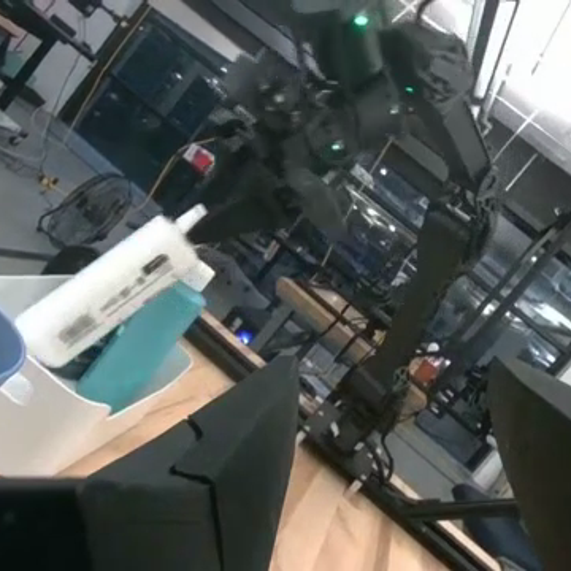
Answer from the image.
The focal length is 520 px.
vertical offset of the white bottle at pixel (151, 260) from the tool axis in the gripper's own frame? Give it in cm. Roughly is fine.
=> Down by 6 centimetres.
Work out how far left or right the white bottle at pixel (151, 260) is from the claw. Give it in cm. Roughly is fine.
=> Left by 17 centimetres.
